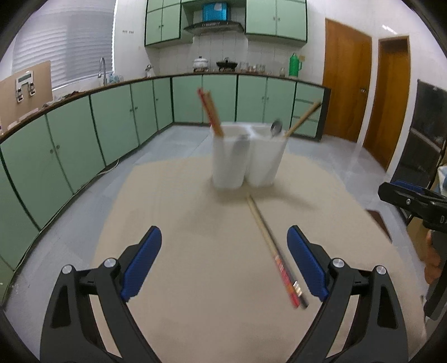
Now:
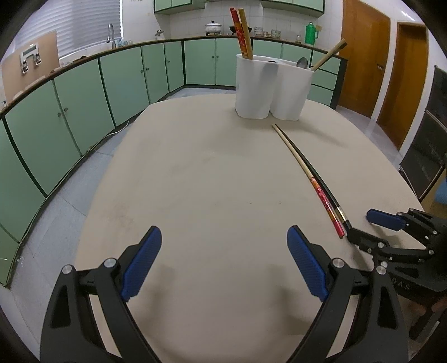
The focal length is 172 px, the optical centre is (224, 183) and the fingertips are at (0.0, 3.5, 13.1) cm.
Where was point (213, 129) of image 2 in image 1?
[189, 205]
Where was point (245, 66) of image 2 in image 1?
[217, 145]
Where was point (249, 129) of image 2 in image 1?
[223, 206]
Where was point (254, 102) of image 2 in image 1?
[227, 176]
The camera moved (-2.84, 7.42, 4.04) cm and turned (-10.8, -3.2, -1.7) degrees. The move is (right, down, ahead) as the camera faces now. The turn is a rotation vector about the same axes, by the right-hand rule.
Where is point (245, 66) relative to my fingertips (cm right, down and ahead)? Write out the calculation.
In image 1: (217, 145)
Lens distortion: too large to triangulate
Depth: about 24.2 cm
Right of the camera: about 3.7 cm
Down from the camera: about -19.8 cm
Offset = (right, down, depth) - fingertips = (3.7, -19.8, 24.2) - (0.0, 3.5, 13.1) = (3.7, -23.3, 11.1) cm
Between the fingers? no
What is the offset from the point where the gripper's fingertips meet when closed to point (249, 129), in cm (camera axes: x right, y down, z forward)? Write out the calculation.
In image 1: (223, 206)
Lens distortion: small
Without the rotation = (223, 206) rotated by (10.8, 3.2, 1.7) degrees = (232, 174)
Disparity in y = 174 - 129 = 45 px
Pixels from centre = 174 - 183 = -9 px
Depth = (focal length * move down - pixels from centre * move ahead) / disparity = (172 * 7.42 - (-9) * 4.04) / 45 = (1276.24 - (-36.36)) / 45 = 1312.6 / 45 = 29.2 cm
Right of the camera: about 4.5 cm
Down from the camera: about -9.4 cm
Offset = (right, down, depth) - fingertips = (4.5, -9.4, 29.2) - (0.0, 3.5, 13.1) = (4.5, -12.9, 16.1) cm
Between the fingers? no
